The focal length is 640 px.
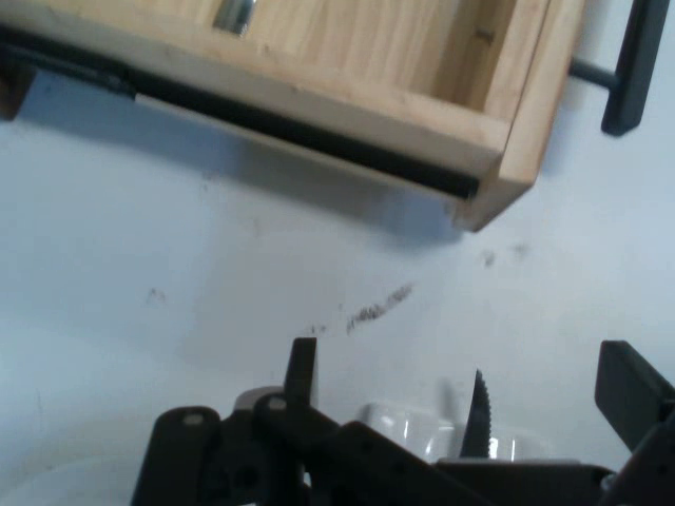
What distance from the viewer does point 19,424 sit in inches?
14.11

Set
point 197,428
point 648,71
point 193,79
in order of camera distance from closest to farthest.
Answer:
1. point 197,428
2. point 193,79
3. point 648,71

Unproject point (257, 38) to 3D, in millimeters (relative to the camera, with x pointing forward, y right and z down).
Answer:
(384, -48, -128)

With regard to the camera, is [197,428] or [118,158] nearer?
[197,428]

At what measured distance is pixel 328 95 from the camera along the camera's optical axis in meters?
0.28

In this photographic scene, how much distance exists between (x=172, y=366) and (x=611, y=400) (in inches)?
10.37

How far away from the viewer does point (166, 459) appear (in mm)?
108

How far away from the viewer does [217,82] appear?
30.4 cm

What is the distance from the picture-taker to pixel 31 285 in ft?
1.23

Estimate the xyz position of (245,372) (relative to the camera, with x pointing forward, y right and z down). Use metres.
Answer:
(0.369, -0.054, 0.070)

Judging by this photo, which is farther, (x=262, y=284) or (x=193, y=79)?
(x=262, y=284)

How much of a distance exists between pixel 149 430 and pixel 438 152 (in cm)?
22.0

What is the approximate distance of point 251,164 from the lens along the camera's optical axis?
39.7cm

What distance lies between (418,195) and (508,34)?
12.4 cm

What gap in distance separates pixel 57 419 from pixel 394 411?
0.19 metres

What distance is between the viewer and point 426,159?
1.039 ft

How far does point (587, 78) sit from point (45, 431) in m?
0.35

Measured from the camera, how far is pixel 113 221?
38.6 centimetres

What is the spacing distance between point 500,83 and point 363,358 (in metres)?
0.17

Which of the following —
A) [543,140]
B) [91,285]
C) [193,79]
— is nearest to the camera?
[543,140]

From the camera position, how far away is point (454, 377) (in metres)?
0.37

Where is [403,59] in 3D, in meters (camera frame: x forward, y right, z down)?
(0.384, 0.039, -0.116)

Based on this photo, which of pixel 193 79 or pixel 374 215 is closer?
pixel 193 79
